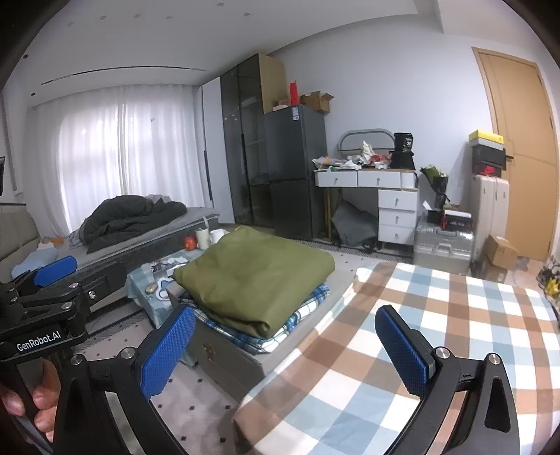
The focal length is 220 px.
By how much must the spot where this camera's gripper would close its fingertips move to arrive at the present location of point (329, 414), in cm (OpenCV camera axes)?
(6.7, 21.4, 10.5)

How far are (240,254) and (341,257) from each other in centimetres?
137.4

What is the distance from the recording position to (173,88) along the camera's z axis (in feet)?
7.75

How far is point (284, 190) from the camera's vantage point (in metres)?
2.17

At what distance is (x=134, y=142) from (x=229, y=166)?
4.614 ft

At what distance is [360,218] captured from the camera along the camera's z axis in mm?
1903

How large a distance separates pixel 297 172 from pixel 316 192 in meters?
0.27

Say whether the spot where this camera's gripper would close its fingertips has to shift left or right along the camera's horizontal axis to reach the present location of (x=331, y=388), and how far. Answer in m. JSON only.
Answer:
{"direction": "right", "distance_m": 0.075}

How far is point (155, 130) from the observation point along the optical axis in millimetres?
2339

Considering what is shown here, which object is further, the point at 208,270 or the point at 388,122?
the point at 388,122

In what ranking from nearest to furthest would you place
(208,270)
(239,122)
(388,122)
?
(208,270)
(388,122)
(239,122)

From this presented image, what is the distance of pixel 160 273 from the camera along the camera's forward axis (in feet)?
3.08

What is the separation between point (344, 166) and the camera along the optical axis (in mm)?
1763

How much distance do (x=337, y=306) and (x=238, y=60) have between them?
3.18 m

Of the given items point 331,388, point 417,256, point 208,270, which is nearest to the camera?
point 331,388

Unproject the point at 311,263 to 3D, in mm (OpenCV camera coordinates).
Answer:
(58, 44, 438)

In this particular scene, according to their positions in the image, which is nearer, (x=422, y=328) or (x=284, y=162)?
(x=422, y=328)

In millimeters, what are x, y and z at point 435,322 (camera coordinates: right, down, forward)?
(320, 170, 349)

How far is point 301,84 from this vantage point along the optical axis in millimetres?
2138

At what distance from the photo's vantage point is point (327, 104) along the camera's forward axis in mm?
2009

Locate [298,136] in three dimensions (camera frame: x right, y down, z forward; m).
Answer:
(0.144, -0.987, 1.874)

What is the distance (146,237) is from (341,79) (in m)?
2.41

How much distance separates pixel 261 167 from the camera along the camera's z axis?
7.738 feet

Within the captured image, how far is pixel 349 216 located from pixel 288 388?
1844mm

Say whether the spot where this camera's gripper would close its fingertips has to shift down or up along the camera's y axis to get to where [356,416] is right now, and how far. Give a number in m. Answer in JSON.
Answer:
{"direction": "down", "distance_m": 0.215}

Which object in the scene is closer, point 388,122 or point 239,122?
point 388,122

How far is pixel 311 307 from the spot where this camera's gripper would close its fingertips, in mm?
295
